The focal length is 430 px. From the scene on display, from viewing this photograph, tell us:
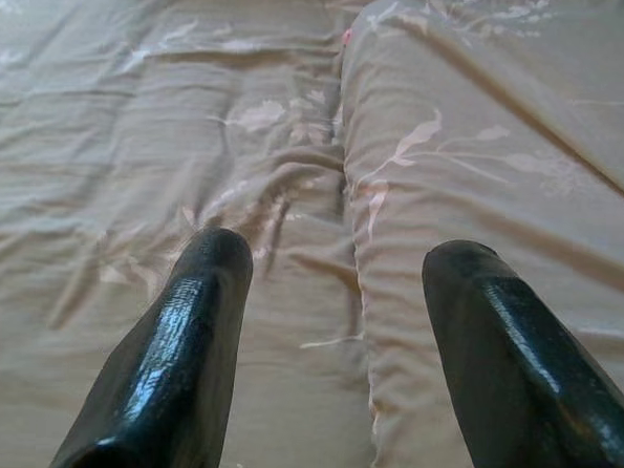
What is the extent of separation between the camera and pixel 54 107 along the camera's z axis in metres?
0.564

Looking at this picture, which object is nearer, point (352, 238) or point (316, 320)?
point (316, 320)

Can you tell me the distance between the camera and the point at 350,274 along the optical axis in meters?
0.420

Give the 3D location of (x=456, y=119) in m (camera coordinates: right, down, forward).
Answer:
(0.138, -0.109, 0.401)

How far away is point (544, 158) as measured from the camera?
0.359 metres

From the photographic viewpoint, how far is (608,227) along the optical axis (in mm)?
307

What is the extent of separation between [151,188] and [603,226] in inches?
17.35

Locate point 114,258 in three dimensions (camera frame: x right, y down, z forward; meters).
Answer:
(-0.204, 0.026, 0.432)

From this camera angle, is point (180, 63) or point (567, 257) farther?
point (180, 63)

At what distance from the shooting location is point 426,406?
0.827ft

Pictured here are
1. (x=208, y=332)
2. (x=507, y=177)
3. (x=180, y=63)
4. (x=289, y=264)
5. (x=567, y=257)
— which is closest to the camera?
(x=208, y=332)

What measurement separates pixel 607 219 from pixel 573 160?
0.227 ft

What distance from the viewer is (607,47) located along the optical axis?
0.435 m

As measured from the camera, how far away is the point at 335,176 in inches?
19.77

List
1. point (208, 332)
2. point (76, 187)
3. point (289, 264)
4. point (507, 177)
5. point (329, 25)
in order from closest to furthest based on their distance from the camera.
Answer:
point (208, 332) < point (507, 177) < point (289, 264) < point (76, 187) < point (329, 25)

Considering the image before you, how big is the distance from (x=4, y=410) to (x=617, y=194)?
0.535 m

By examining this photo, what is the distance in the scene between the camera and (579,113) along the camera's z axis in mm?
383

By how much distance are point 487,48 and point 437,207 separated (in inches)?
8.87

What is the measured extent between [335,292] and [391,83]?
22.8 centimetres

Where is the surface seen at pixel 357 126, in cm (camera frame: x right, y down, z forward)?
(4.9, -11.7, 46.1)

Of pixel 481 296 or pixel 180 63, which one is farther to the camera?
pixel 180 63

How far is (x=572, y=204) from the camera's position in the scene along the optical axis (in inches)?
12.77

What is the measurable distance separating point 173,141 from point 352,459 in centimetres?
41.6
